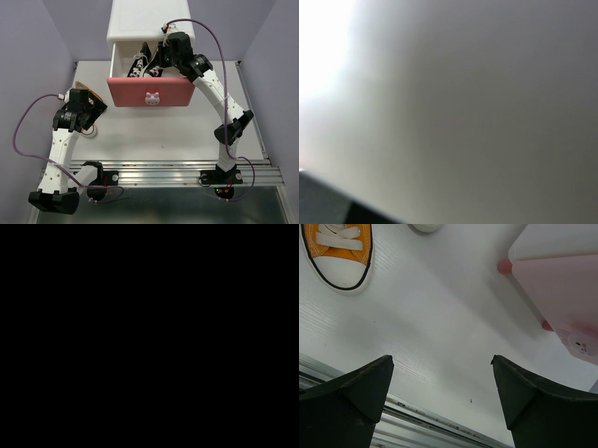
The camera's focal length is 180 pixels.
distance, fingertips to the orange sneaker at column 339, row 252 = 8.2 inches
